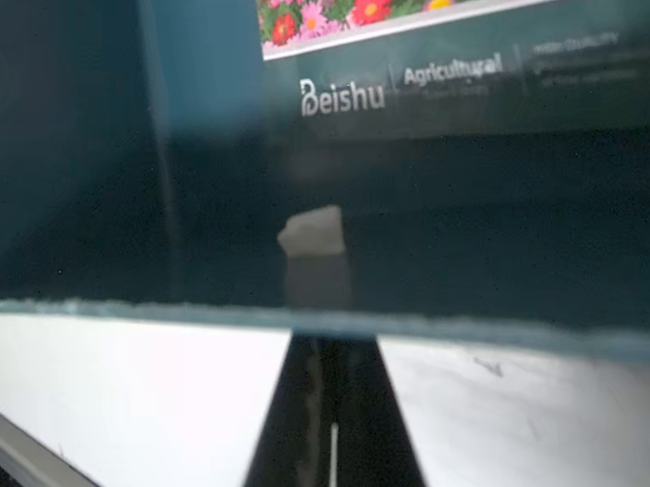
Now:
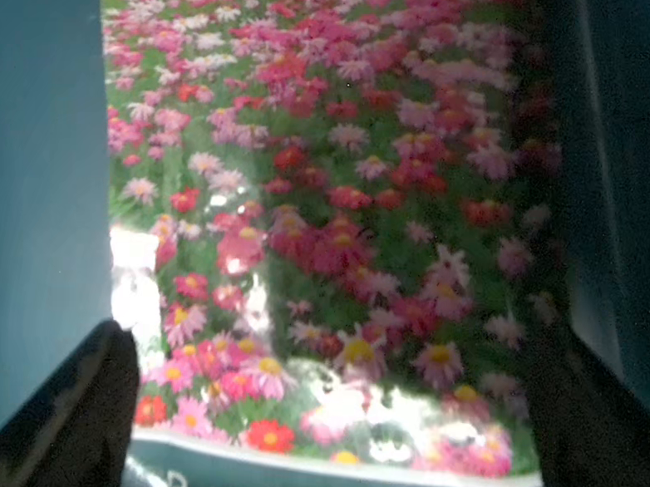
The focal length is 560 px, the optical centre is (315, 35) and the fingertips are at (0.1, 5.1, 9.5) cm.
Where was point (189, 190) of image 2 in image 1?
out of view
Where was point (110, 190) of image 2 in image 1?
out of view
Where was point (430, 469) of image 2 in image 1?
out of view
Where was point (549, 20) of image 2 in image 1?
out of view
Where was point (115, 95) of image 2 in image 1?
out of view
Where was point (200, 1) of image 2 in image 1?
out of view
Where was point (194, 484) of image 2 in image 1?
[320, 85]
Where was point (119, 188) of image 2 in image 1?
out of view
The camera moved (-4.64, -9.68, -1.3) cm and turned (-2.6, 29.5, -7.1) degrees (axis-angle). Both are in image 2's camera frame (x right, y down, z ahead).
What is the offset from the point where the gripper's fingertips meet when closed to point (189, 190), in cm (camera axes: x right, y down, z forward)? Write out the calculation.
In image 1: out of view, so can't triangulate
Depth ≈ 14.1 cm
Right of the camera ≈ -3.2 cm
Down from the camera ≈ 3.6 cm
From the fingertips = (right, down, depth) − fingertips = (-3.2, 3.6, 14.1) − (0.1, 5.1, 9.5) = (-3.3, -1.5, 4.6) cm
Is that point where the fingertips would close? no
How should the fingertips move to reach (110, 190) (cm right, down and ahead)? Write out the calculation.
In image 1: out of view, so can't triangulate
Depth ≈ 14.4 cm
Right of the camera ≈ -5.3 cm
Down from the camera ≈ 3.7 cm
From the fingertips = (right, down, depth) − fingertips = (-5.3, 3.7, 14.4) − (0.1, 5.1, 9.5) = (-5.4, -1.4, 4.9) cm
Is that point where the fingertips would close? no
